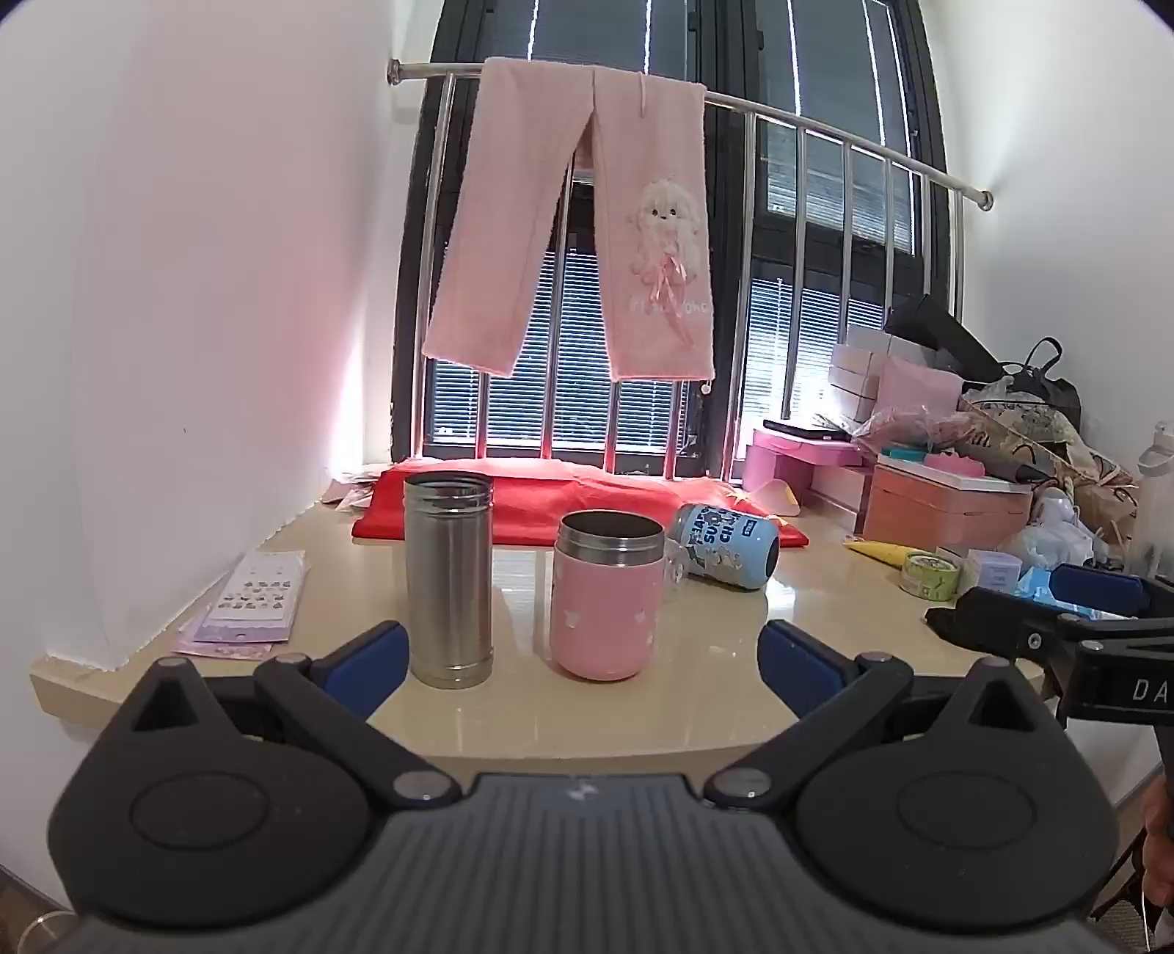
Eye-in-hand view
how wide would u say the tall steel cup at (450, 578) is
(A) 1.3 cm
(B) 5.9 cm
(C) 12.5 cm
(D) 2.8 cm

(B) 5.9 cm

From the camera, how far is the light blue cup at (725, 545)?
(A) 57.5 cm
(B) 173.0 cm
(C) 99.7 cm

(A) 57.5 cm

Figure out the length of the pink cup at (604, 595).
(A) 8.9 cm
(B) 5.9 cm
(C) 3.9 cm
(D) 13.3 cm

(D) 13.3 cm

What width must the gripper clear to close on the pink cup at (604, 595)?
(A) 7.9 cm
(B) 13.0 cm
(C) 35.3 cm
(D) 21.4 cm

(A) 7.9 cm

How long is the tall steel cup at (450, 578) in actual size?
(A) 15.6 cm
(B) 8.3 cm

(A) 15.6 cm

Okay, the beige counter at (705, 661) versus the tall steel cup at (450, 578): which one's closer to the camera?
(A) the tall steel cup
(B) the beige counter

(A) the tall steel cup

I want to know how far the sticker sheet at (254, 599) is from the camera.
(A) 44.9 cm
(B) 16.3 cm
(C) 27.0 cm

(A) 44.9 cm

